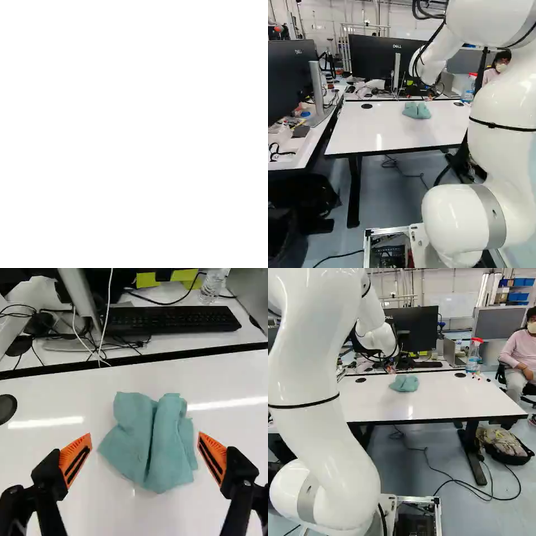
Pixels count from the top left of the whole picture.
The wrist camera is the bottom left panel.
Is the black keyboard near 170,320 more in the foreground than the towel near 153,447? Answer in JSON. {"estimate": false}
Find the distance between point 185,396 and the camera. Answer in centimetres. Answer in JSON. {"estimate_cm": 34.8}
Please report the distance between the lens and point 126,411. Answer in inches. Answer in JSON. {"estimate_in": 11.9}
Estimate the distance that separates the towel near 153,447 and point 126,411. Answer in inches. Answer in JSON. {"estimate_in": 3.9}
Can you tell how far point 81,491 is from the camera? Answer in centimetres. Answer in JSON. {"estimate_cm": 27.0}
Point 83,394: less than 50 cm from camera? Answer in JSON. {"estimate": true}
